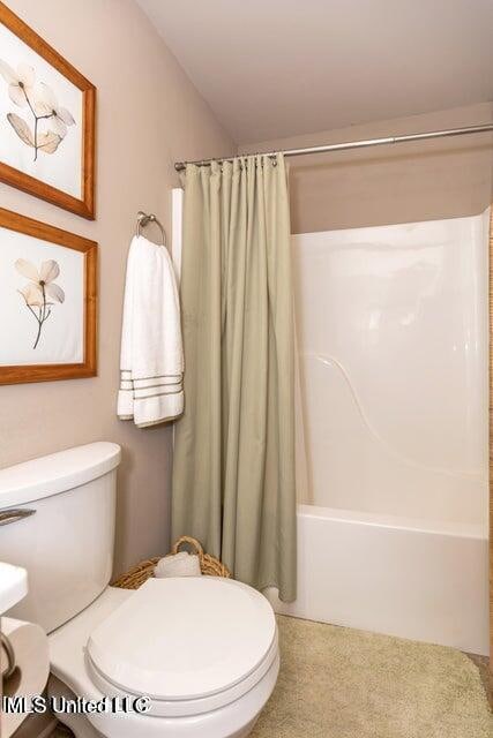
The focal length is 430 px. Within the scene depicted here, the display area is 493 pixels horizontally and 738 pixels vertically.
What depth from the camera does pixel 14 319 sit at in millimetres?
1117

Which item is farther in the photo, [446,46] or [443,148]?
[443,148]

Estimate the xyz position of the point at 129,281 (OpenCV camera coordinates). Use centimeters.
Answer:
(-42, -31, 156)

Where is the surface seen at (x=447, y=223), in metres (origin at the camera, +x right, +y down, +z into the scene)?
(1.02, -0.74, 2.20)

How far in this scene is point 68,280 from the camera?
4.26ft

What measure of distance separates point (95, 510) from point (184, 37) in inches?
74.4

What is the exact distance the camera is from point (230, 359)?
1.77 m

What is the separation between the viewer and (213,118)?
235 centimetres

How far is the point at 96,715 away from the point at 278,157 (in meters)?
1.78

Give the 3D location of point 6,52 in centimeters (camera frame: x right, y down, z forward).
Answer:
(-60, -79, 108)

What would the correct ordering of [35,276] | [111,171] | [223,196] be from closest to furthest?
[35,276] < [111,171] < [223,196]

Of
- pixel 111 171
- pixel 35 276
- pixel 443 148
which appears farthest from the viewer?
pixel 443 148

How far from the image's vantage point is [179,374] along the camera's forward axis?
169cm

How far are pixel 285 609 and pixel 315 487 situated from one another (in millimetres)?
703

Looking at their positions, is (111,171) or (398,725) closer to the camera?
(398,725)

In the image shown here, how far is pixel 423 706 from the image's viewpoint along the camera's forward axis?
1.30m

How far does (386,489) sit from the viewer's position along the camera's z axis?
2254 mm

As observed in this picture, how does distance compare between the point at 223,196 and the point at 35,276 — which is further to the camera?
the point at 223,196

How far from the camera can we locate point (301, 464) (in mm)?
1969

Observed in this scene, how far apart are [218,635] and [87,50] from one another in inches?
68.0

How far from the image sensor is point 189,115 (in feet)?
6.77

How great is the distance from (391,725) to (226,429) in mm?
1065

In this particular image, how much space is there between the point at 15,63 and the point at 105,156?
1.27 ft
